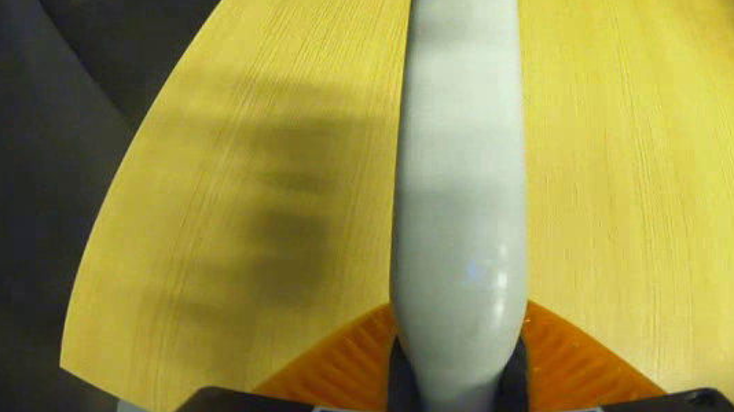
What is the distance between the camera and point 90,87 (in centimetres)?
54.4

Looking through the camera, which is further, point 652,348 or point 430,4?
point 652,348

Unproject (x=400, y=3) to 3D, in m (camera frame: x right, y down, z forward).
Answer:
(0.031, -0.250, 0.432)

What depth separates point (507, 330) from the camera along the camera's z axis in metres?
0.111

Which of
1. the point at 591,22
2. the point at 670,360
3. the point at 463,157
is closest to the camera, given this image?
the point at 463,157

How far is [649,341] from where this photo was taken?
279 millimetres

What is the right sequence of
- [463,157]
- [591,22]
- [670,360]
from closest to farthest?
[463,157] → [670,360] → [591,22]

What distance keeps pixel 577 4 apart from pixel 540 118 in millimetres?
215

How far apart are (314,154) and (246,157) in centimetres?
5.7

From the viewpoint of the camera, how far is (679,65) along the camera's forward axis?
1.281 ft

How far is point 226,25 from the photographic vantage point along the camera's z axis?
1.372 feet

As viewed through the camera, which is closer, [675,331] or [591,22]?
[675,331]

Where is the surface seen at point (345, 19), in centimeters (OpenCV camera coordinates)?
(-2.8, -21.7, 42.1)

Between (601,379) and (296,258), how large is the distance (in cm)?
24.8

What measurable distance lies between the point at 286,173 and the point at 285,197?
23 mm

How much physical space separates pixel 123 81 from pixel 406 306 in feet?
2.246

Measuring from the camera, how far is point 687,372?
0.860ft

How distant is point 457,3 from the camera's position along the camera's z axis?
125mm

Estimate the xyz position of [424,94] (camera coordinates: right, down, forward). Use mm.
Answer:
(16, -37, 122)

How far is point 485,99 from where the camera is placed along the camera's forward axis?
0.119m

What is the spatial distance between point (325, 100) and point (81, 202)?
450 mm

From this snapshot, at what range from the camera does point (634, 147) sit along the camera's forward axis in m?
0.351

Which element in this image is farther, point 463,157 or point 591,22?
point 591,22
